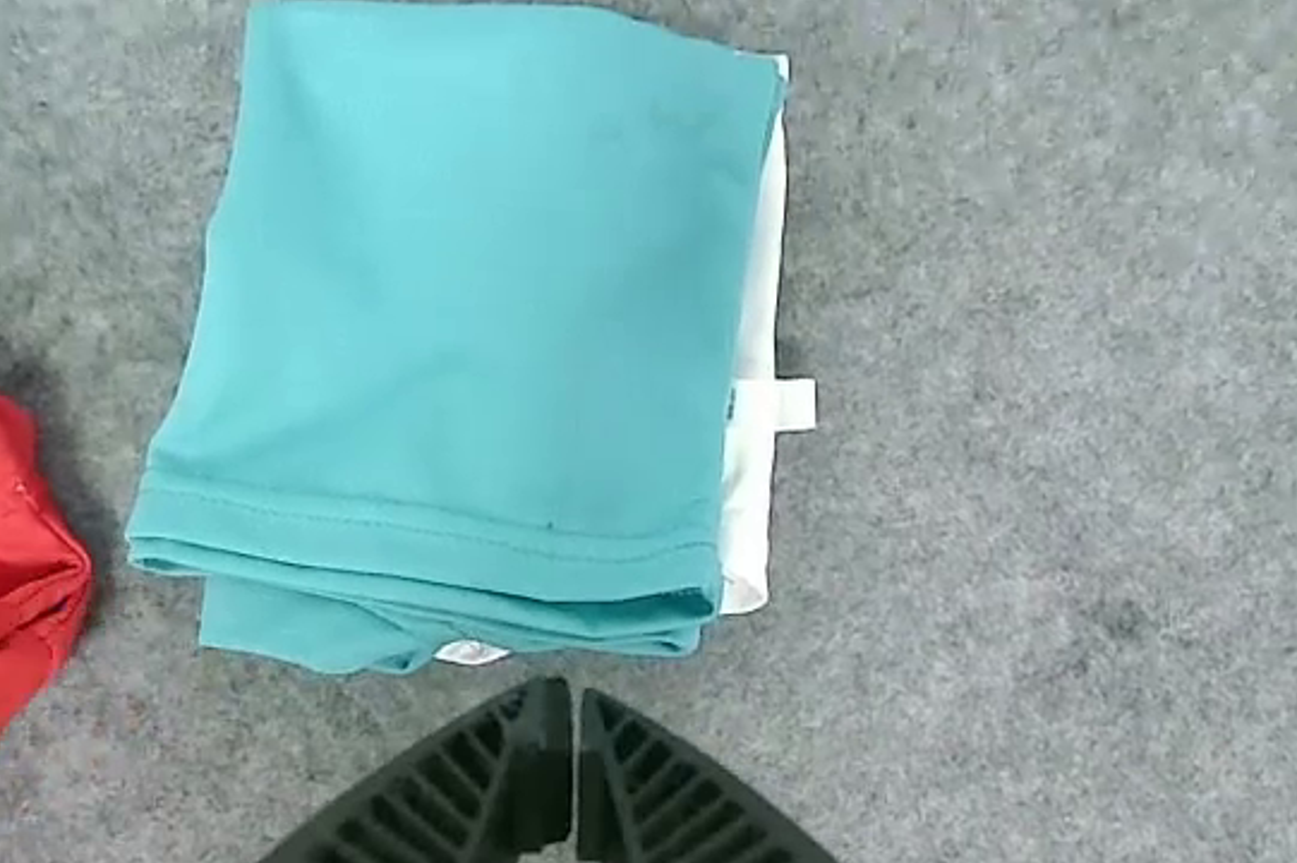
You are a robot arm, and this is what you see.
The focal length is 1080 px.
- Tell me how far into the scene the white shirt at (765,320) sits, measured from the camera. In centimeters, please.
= 29.3
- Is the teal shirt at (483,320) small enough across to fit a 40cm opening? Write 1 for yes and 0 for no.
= 1
